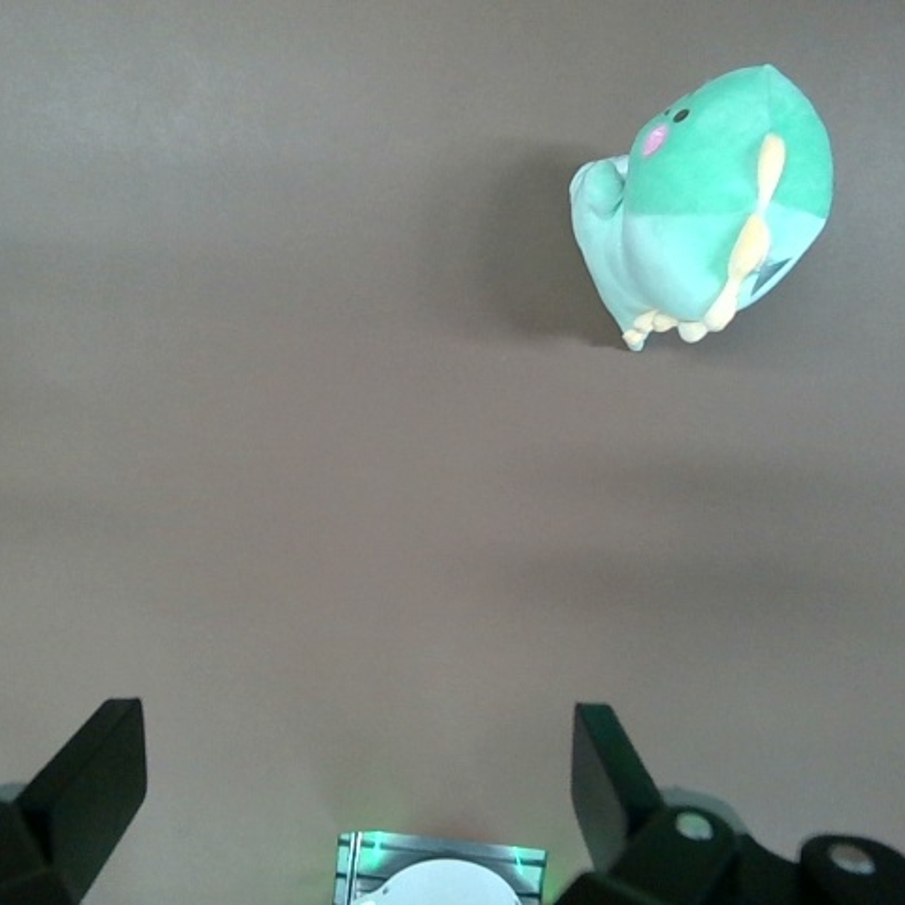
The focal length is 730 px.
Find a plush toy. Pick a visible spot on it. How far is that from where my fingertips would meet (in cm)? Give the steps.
Where the fingertips would meet: pixel (365, 721), depth: about 16.4 cm
Plush toy: pixel (692, 225), depth: about 37.1 cm
Forward = object depth - fingertip depth = 37.1 - 16.4 = 20.7 cm
Right of the fingertips: about 15.3 cm
Down from the fingertips: about -17.7 cm
Distance = sqrt(forward^2 + right^2 + down^2) = sqrt(20.7^2 + 15.3^2 + (-17.7)^2) = 31.2 cm
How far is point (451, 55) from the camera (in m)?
0.506
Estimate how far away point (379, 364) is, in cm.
56.1
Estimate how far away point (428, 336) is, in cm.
55.5
